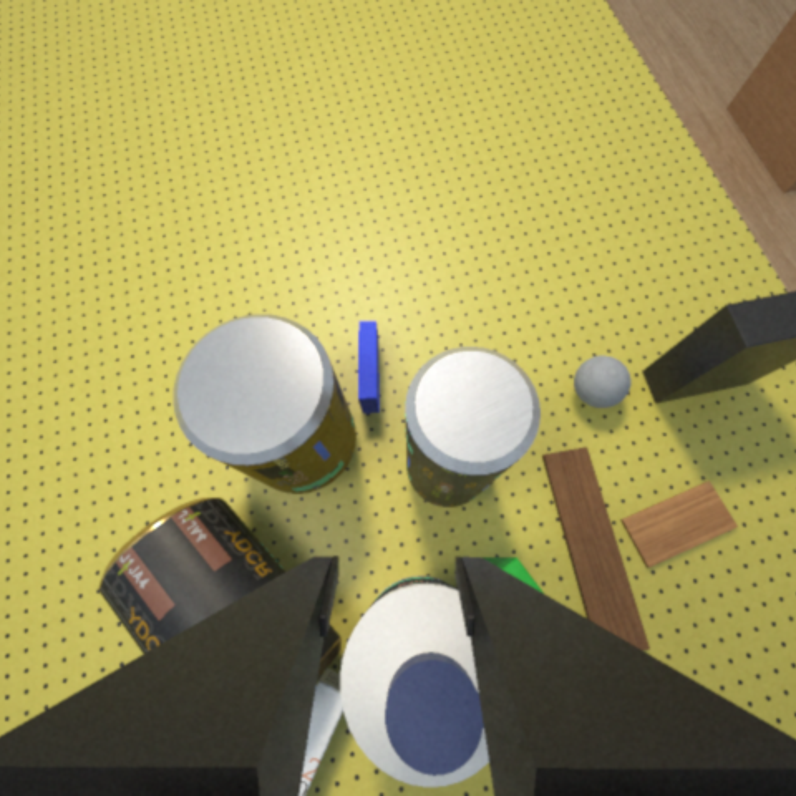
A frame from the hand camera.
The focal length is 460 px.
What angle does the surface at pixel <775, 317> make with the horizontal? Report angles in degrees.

0

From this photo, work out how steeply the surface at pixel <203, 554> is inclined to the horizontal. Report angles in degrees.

33

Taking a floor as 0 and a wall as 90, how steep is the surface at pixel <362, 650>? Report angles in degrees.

53

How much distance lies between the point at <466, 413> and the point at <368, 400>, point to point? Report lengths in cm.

12

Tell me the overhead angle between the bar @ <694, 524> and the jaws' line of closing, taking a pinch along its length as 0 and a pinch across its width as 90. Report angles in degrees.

22

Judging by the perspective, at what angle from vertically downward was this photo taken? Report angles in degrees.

19

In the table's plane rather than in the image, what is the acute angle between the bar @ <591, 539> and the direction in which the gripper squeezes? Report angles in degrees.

80

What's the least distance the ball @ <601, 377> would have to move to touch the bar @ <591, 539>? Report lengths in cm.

3

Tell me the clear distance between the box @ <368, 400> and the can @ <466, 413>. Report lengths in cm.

3

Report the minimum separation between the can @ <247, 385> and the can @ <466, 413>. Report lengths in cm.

4

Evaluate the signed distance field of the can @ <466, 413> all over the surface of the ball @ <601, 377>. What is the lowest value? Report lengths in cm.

7

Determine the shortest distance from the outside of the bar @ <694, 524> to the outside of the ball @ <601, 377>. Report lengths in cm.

7

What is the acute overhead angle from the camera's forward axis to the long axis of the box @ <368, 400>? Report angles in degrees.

2

